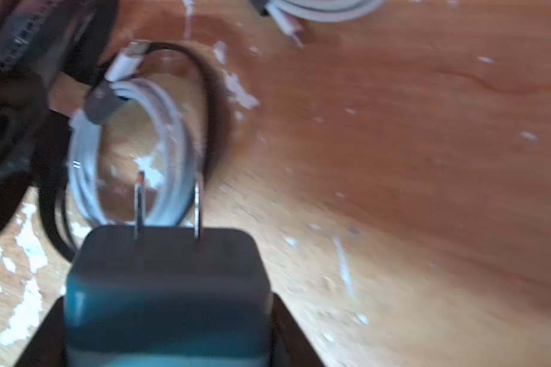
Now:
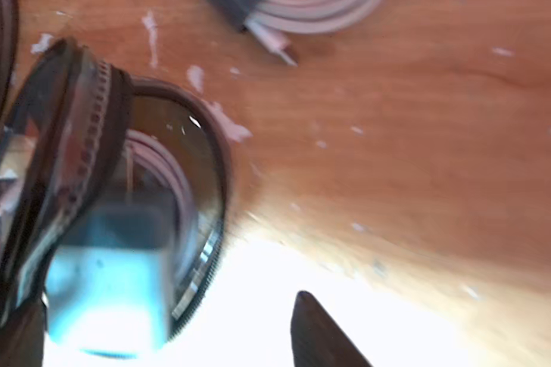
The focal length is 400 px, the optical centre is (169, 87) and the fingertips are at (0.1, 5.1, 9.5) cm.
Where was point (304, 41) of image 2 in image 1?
[315, 29]
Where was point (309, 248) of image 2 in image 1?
[296, 208]
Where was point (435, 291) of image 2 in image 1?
[401, 260]
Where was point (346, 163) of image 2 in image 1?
[338, 139]
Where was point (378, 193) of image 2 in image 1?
[362, 168]
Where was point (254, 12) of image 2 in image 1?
out of view
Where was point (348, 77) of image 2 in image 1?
[349, 65]
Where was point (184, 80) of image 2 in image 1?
[210, 52]
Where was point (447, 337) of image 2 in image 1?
[406, 302]
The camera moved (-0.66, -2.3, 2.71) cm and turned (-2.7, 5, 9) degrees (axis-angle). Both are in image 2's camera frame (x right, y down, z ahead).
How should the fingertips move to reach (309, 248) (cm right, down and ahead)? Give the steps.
In image 1: (296, 208)
Lens distortion: small
With the camera's turn undone = (296, 208) rotated by (2.7, -5, -9) degrees = (273, 167)
Disparity in y = 167 - 248 = -81 px
Pixels from centre = 167 - 87 = 80 px
Depth = (focal length * move down - pixels from centre * move ahead) / disparity = (400 * (-2.3) - 80 * 2.71) / (-81) = (-920 - 216.8) / (-81) = -1136.8 / (-81) = 14.0 cm
Right of the camera ≈ 4.9 cm
Down from the camera ≈ 5.3 cm
From the fingertips = (right, down, depth) - fingertips = (4.9, 5.3, 14.0) - (0.1, 5.1, 9.5) = (4.8, 0.2, 4.5) cm
Would the fingertips close on that exact spot? no
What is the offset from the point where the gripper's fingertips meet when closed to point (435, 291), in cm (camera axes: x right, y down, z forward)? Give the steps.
In image 1: (401, 260)
Lens distortion: small
With the camera's turn undone = (401, 260) rotated by (2.7, -5, -9) degrees = (374, 198)
Disparity in y = 198 - 291 = -93 px
Pixels from centre = 198 - 87 = 111 px
Depth = (focal length * move down - pixels from centre * move ahead) / disparity = (400 * (-2.3) - 111 * 2.71) / (-93) = (-920 - 300.81) / (-93) = -1220.81 / (-93) = 13.1 cm
Right of the camera ≈ 8.7 cm
Down from the camera ≈ 6.2 cm
From the fingertips = (right, down, depth) - fingertips = (8.7, 6.2, 13.1) - (0.1, 5.1, 9.5) = (8.6, 1.1, 3.6) cm
Would the fingertips close on that exact spot? no
